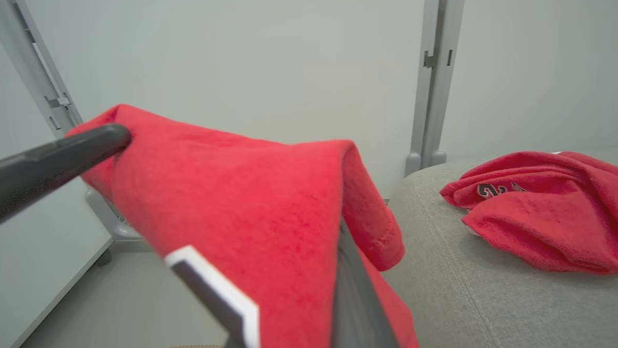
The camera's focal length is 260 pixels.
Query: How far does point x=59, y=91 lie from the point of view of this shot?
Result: The photo places point x=59, y=91 at a depth of 70.7 cm.
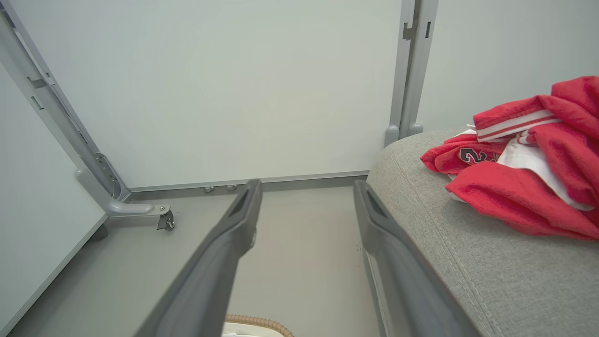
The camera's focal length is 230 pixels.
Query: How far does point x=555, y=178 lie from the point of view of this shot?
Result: The photo places point x=555, y=178 at a depth of 19.5 cm.
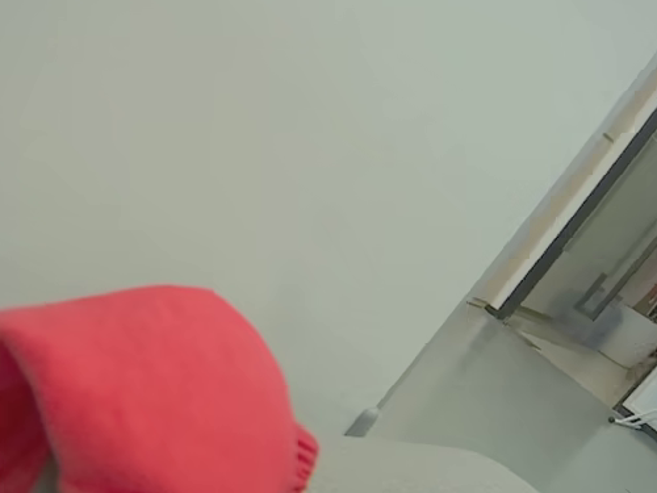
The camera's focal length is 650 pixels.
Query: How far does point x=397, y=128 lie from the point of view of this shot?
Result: The photo places point x=397, y=128 at a depth of 90.2 cm.
